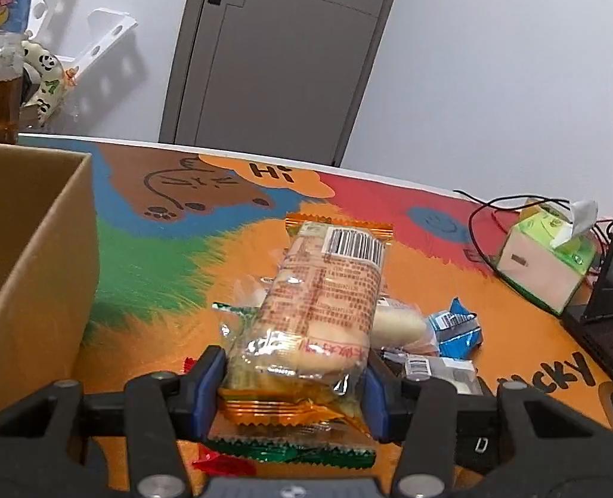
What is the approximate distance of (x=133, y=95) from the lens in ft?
5.625

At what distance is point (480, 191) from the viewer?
1.266 meters

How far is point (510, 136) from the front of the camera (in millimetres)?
1153

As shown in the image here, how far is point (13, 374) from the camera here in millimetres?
106

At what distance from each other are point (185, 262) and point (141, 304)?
0.061m

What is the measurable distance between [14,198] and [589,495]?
0.256 metres

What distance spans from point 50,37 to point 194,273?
173.5 cm

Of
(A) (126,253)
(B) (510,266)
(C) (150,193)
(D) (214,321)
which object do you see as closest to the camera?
(D) (214,321)

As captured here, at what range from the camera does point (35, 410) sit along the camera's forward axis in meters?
0.079

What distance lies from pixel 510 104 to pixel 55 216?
4.200 ft

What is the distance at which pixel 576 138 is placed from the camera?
0.934 m

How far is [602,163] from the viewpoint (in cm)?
86.0

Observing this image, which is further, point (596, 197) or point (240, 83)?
point (240, 83)

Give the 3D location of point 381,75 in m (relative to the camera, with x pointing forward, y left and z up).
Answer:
(1.855, -0.336, 0.771)

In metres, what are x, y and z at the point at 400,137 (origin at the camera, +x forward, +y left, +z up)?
(1.686, -0.371, 0.438)

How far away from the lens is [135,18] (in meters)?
1.536

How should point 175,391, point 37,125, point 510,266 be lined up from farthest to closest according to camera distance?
point 37,125 > point 510,266 > point 175,391

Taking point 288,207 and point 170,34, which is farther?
point 170,34

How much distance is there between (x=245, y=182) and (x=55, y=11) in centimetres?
159.2

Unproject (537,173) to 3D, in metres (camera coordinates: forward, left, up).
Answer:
(1.059, -0.616, 0.200)

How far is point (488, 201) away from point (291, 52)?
43.23 inches

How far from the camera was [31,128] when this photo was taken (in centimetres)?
135.8

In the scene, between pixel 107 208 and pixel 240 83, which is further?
pixel 240 83
